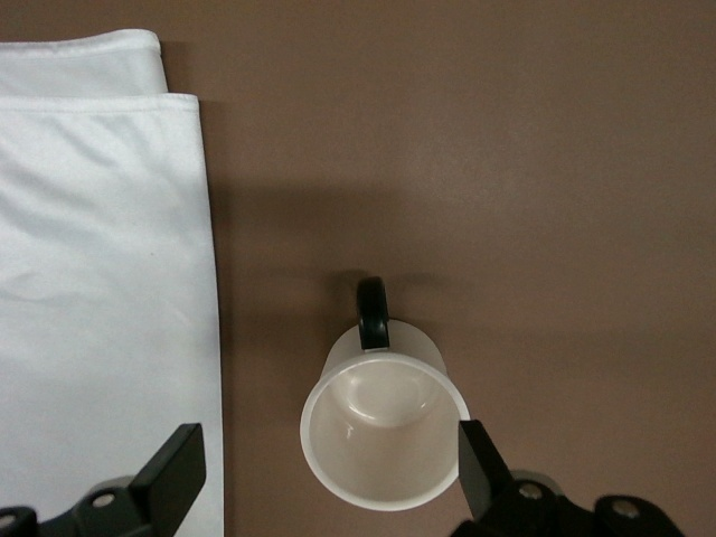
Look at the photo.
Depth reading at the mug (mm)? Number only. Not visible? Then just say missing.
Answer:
321
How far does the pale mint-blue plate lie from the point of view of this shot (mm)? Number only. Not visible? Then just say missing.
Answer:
missing
